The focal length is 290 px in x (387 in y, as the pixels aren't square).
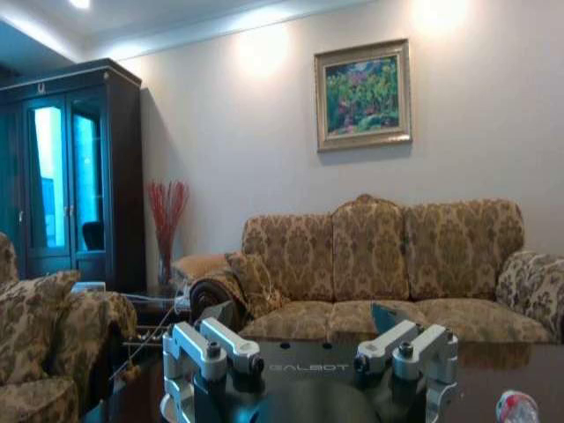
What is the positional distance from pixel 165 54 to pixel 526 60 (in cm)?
317.6

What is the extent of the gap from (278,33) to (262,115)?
576 mm

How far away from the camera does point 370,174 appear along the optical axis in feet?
8.06

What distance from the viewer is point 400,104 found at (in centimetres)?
239.0

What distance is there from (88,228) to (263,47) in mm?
2058

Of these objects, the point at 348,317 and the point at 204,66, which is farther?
the point at 204,66

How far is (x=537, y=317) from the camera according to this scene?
1.46m

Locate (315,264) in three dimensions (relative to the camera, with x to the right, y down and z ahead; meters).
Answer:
(0.233, 0.276, 2.207)

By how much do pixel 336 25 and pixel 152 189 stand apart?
2.01m

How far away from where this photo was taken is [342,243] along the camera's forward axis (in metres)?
2.20

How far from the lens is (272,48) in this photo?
2652 millimetres

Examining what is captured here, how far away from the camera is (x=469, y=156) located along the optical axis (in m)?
2.28

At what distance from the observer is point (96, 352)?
1.28 meters

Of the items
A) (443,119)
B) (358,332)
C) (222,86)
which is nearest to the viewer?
(358,332)

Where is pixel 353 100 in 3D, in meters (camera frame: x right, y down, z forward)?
(0.598, -0.752, 2.479)

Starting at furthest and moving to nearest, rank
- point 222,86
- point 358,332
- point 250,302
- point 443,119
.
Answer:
point 222,86
point 443,119
point 250,302
point 358,332

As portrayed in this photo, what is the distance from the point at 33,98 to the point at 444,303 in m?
3.83

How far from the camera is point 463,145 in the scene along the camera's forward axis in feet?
7.52

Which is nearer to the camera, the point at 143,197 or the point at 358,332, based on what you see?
the point at 358,332

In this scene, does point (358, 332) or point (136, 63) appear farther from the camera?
point (136, 63)

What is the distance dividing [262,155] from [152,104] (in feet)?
4.15

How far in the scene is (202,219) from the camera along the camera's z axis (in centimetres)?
279.1

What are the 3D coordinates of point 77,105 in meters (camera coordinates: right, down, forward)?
(-1.939, -0.785, 2.669)
